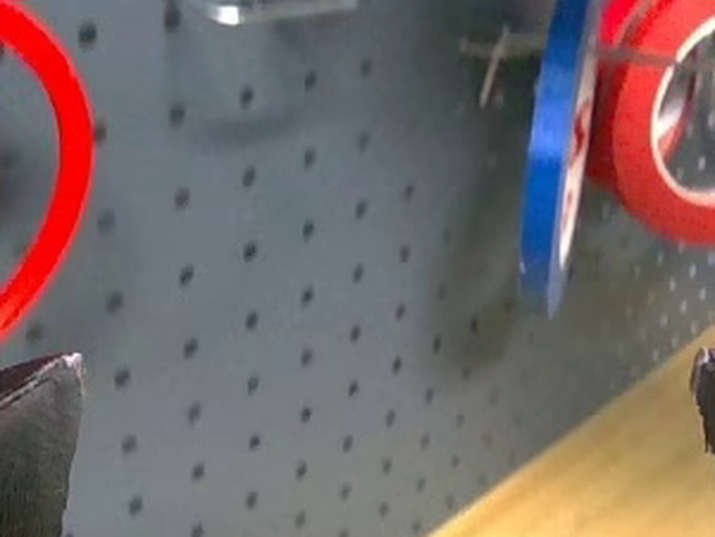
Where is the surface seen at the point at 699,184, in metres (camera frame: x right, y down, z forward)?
(0.138, -0.033, 0.389)

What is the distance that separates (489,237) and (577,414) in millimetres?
168

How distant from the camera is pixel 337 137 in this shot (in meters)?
0.296

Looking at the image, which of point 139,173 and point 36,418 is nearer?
point 36,418

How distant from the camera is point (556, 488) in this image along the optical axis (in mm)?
467

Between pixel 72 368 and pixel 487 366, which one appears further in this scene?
pixel 487 366

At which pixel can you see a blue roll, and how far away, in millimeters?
(561, 149), 279 millimeters

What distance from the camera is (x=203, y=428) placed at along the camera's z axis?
11.78 inches

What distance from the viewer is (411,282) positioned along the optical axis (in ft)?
1.152

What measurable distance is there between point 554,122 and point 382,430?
15.1 centimetres

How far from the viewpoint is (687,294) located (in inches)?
21.67

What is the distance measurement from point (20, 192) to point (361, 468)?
0.196 metres

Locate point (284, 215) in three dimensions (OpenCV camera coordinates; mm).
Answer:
(-23, -16, 292)

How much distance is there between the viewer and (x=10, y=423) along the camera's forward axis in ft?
0.270

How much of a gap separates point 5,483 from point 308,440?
0.872ft

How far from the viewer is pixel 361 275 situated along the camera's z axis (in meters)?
0.330

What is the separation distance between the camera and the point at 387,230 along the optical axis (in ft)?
1.085

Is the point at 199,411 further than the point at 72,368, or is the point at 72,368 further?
the point at 199,411
